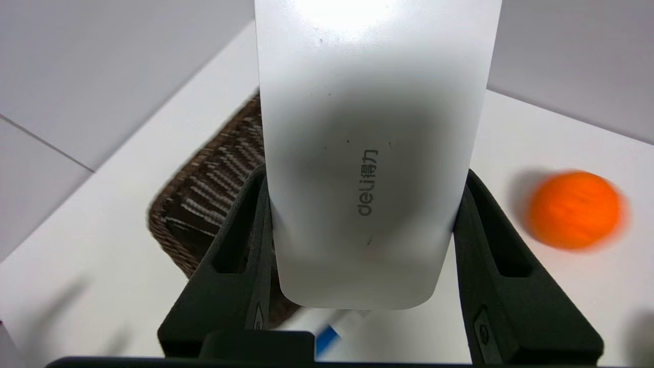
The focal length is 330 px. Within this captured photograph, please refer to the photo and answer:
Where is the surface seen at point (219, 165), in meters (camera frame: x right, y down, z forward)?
(-0.129, -0.027, 0.393)

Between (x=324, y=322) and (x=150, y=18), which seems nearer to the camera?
(x=324, y=322)

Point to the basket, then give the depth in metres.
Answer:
[204,204], 0.387 metres

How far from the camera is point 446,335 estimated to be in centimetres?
32.5

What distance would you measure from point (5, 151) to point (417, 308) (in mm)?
565

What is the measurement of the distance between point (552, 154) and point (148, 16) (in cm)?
59.4

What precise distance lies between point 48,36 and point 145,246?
11.87 inches

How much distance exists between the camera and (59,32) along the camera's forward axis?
0.437m

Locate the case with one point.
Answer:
(368, 128)

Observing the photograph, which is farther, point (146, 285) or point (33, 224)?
point (33, 224)

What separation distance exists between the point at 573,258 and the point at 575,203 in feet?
0.238

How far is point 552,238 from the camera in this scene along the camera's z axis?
1.034 ft

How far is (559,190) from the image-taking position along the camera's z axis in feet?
1.025

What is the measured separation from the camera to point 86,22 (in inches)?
17.75

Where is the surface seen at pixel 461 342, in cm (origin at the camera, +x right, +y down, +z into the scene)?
(12.7, 14.9, 31.9)

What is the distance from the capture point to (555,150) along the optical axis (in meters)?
0.397

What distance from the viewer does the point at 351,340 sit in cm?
33.8

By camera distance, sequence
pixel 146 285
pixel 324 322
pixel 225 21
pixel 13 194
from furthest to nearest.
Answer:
pixel 225 21
pixel 13 194
pixel 146 285
pixel 324 322

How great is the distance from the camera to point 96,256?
44.0 centimetres
